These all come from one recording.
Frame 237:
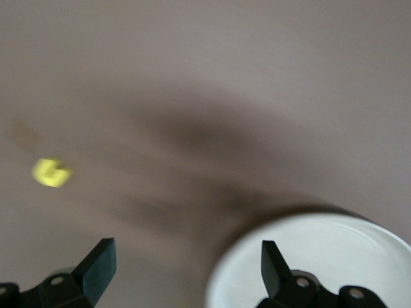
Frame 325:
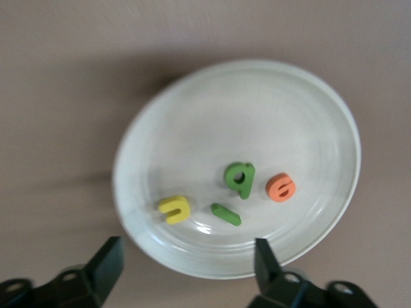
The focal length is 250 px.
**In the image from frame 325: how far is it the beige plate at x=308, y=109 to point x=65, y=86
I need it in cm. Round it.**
18 centimetres

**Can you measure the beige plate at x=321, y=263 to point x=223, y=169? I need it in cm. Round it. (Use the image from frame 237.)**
13 centimetres

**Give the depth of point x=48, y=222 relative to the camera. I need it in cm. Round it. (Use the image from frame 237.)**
26 centimetres

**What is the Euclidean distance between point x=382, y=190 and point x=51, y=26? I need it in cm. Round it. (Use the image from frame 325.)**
32 centimetres

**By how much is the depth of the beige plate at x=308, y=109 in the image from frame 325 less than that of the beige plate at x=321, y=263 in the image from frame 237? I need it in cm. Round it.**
4 centimetres

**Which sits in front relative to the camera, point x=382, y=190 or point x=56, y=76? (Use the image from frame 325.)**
Point x=56, y=76

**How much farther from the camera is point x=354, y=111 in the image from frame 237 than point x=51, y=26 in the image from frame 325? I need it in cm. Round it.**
4 centimetres

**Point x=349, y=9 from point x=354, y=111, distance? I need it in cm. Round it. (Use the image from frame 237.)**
8 centimetres

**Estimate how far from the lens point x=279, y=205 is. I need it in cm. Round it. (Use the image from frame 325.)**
24 centimetres

